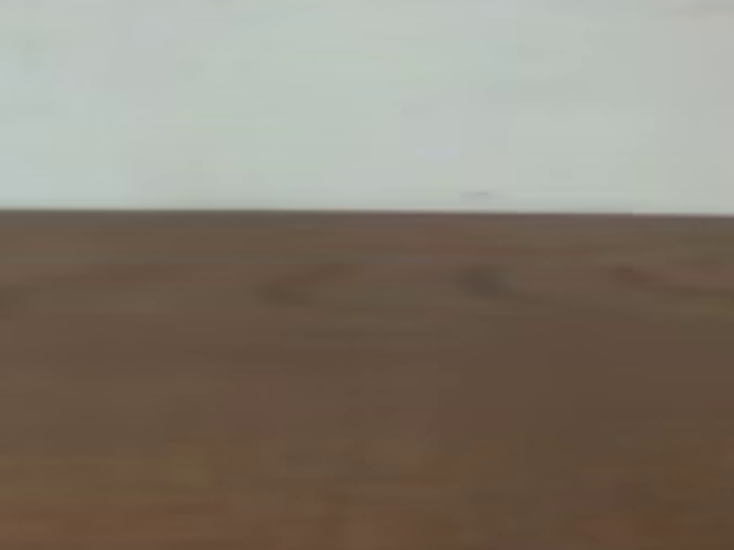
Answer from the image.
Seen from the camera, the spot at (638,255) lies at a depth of 0.574 metres.
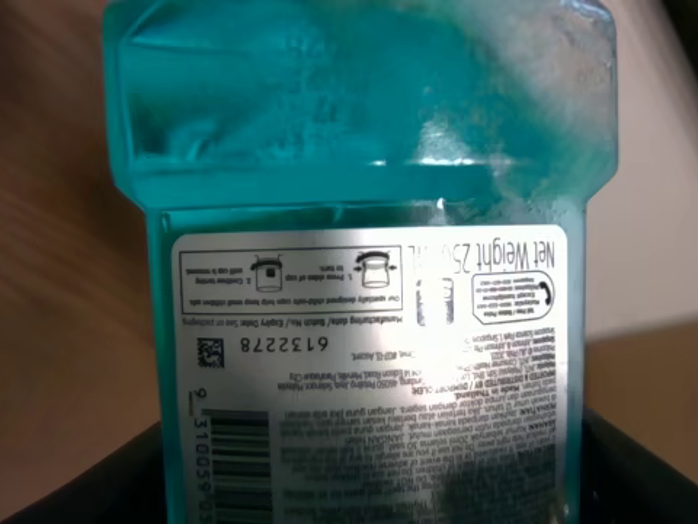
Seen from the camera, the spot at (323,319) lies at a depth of 0.064 metres.
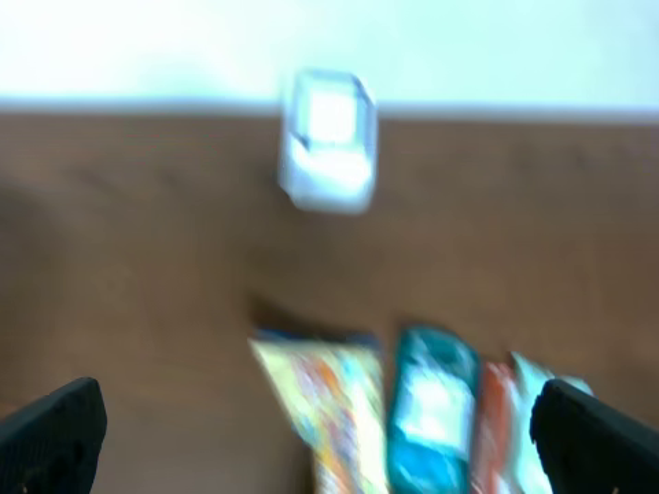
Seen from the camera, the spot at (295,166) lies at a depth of 0.455 metres.
